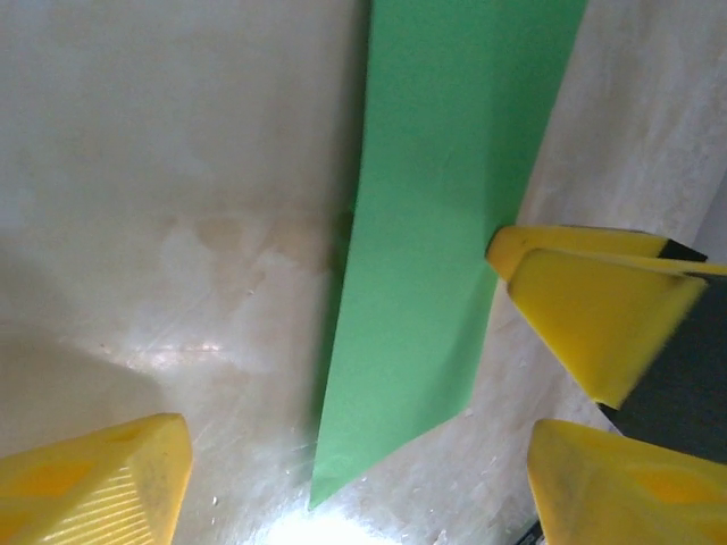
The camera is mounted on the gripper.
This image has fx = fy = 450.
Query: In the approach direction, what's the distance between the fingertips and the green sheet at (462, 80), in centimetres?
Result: 6.7 cm.
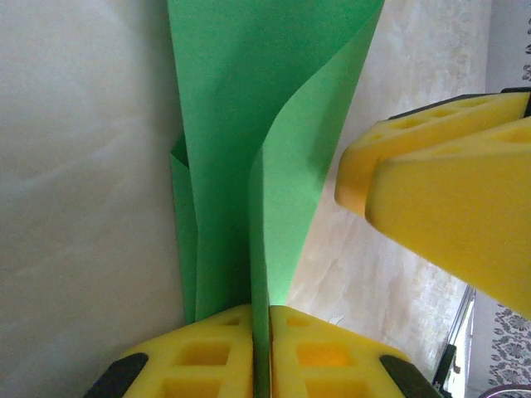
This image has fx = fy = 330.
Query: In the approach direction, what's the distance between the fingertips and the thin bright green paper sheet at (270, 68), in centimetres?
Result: 2.5 cm.
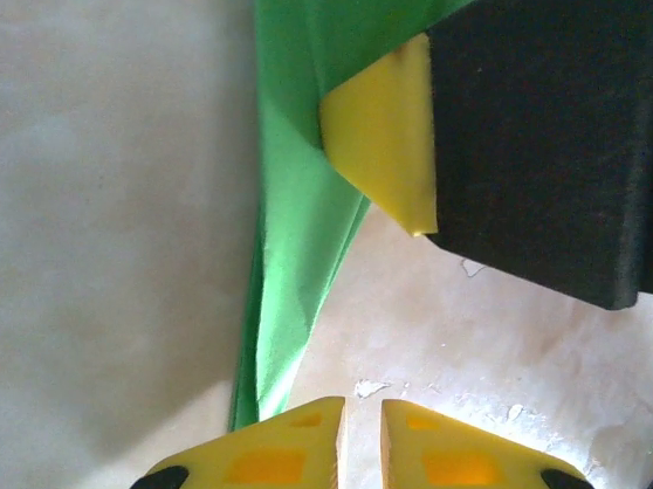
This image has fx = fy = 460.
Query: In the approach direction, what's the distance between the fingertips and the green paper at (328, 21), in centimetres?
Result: 4.6 cm.
